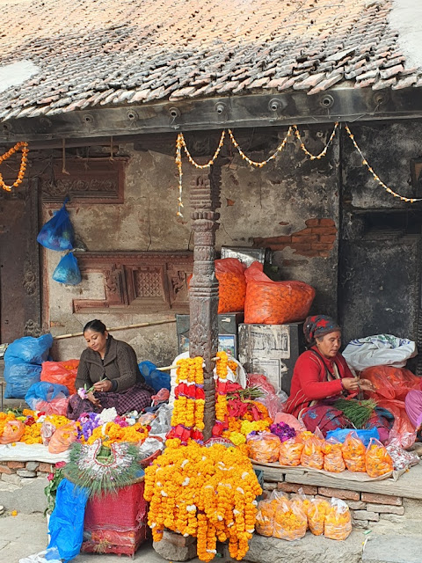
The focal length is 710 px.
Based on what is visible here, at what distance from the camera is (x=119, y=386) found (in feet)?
23.1

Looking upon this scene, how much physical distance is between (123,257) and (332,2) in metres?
3.83

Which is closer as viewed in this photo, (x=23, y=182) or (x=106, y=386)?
(x=106, y=386)

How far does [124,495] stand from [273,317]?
2.74 meters

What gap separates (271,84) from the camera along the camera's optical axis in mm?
5113

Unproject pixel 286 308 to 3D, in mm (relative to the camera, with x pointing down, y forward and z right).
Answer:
(283, 7441, 793)

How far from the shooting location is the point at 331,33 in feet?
20.5

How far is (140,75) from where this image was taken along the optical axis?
6.02 metres

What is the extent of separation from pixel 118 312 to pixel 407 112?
4940 mm

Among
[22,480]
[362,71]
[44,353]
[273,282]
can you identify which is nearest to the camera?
[362,71]

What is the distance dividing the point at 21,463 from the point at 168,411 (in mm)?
1408

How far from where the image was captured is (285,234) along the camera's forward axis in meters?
8.18

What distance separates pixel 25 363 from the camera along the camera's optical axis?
28.8 ft

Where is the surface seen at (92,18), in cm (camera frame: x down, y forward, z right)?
(-345, 925, -155)

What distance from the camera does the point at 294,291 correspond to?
7508mm

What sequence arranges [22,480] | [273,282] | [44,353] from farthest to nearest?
1. [44,353]
2. [273,282]
3. [22,480]

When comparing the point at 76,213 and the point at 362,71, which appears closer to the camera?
the point at 362,71

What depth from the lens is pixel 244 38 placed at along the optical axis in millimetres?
6754

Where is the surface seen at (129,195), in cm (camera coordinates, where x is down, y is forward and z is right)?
(-106, 873, -101)

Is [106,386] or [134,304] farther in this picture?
[134,304]

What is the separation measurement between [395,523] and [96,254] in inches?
196

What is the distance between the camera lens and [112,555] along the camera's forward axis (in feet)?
17.6

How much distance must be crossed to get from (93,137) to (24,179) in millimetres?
3067
